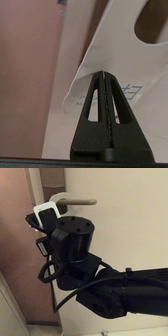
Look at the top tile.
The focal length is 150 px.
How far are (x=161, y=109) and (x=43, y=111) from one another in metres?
0.320

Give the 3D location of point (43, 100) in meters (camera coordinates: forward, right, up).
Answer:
(0.413, -0.110, -0.044)

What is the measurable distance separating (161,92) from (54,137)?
0.209 meters

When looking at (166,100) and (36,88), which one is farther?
(36,88)

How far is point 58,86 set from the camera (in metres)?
0.234

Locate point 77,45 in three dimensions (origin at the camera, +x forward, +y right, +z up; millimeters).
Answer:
(195, -8, 50)

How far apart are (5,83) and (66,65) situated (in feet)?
0.971

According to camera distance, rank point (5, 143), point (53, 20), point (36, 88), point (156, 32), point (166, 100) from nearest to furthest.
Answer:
point (156, 32), point (166, 100), point (53, 20), point (36, 88), point (5, 143)

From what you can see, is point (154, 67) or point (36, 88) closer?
point (154, 67)

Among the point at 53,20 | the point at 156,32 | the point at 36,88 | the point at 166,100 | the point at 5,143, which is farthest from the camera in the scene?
the point at 5,143

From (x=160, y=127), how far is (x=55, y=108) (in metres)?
0.166

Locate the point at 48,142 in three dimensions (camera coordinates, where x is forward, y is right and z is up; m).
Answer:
(0.307, -0.073, -0.120)

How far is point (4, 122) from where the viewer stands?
20.50 inches

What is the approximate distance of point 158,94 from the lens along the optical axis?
193 mm

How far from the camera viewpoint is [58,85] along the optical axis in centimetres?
23.4

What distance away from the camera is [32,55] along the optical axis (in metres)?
0.364

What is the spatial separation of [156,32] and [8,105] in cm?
46.0

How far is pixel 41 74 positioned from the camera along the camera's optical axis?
1.243 ft

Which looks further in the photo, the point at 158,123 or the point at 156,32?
the point at 158,123

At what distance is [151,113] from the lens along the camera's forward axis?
0.209m

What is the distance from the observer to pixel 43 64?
364 millimetres

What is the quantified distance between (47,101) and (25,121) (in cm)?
13.2

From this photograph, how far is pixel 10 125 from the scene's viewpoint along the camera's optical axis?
516 millimetres
